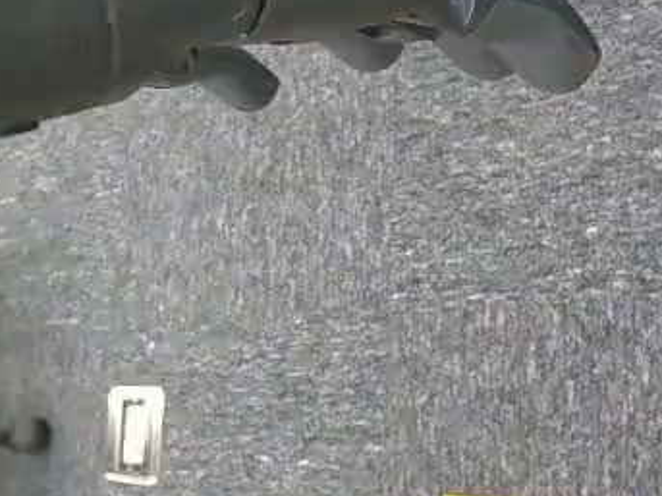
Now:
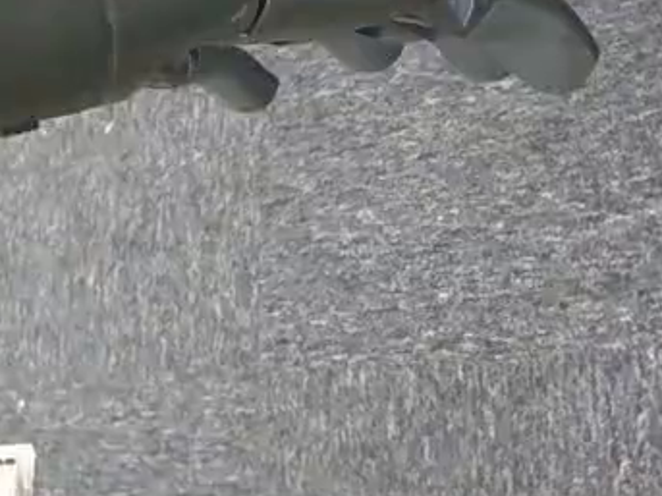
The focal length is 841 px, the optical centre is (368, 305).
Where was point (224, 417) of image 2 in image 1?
[354, 360]
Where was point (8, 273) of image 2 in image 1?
[140, 217]
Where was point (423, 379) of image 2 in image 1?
[568, 319]
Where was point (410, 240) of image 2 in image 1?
[555, 171]
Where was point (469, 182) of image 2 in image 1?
[624, 107]
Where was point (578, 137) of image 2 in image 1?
out of view
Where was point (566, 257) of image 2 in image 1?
out of view
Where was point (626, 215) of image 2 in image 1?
out of view
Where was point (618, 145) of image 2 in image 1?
out of view
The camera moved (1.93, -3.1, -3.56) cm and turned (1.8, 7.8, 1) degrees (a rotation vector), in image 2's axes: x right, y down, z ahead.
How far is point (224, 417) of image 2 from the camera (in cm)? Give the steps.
Same point in image 1: (354, 360)
Lens distortion: small
With the camera's turn undone = (354, 360) rotated by (-1.8, -7.8, -1) degrees = (240, 389)
Parallax in y = 389 - 417 = -28 px
Pixels from centre = 389 - 305 = 84 px
Depth = (focal length * move down - pixels from centre * move ahead) / parallax = (841 * (-3.1) - 84 * (-3.56)) / (-28) = (-2607.1 - (-299.04)) / (-28) = -2308.06 / (-28) = 82.4 cm
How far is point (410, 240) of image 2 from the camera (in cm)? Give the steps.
Same point in image 1: (555, 171)
Lens distortion: small
With the camera's turn undone = (555, 171) rotated by (-1.8, -7.8, -1) degrees = (435, 198)
Parallax in y = 198 - 240 = -42 px
Pixels from centre = 198 - 305 = -107 px
Depth = (focal length * move down - pixels from centre * move ahead) / parallax = (841 * (-3.1) - (-107) * (-3.56)) / (-42) = (-2607.1 - 380.92) / (-42) = -2988.02 / (-42) = 71.1 cm
